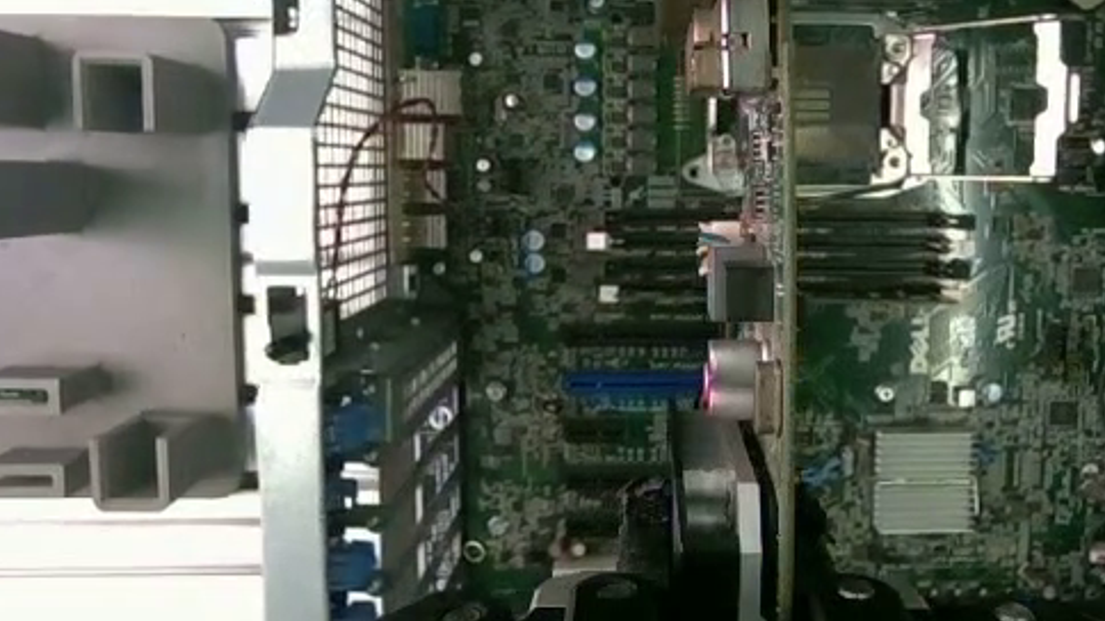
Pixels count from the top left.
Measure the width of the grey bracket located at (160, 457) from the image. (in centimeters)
around 5.8 centimeters

